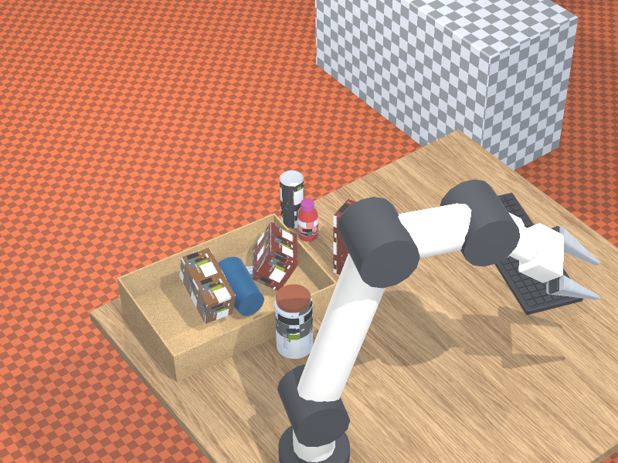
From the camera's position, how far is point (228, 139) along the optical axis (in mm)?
4177

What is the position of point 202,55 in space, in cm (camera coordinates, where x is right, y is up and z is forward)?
(-37.8, 62.4, 453.1)

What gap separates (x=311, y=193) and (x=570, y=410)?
5.348 feet

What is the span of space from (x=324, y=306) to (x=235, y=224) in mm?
1238

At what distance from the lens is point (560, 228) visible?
230.2 centimetres

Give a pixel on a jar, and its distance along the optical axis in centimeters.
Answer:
(293, 321), 251.9 centimeters

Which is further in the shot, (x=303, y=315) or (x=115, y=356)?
(x=115, y=356)

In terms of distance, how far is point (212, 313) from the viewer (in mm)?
2602

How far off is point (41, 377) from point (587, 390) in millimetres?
1558

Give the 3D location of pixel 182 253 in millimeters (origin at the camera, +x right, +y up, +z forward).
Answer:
(-269, -47, 2731)

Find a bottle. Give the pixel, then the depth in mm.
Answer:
(307, 221), 2816 mm

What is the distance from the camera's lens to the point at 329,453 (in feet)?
7.78

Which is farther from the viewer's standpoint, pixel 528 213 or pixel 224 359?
pixel 528 213

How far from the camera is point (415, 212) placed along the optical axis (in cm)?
211.7

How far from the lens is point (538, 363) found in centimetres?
258.3

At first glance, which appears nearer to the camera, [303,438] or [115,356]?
[303,438]

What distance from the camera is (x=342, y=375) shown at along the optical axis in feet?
7.31

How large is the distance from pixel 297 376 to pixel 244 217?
163.0cm

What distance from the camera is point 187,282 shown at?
264.1cm
